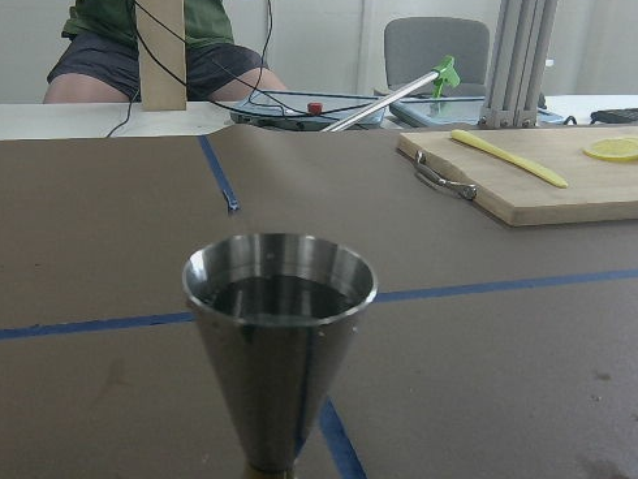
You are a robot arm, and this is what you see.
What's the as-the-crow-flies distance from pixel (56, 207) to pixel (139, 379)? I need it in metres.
0.249 metres

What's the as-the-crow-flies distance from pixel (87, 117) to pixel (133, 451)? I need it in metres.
1.062 metres

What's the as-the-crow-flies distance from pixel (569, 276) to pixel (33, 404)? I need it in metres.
0.338 metres

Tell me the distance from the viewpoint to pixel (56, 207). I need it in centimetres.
48.2 centimetres

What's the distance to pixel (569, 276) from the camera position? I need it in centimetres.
41.9 centimetres

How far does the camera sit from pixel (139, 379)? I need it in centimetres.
28.9 centimetres

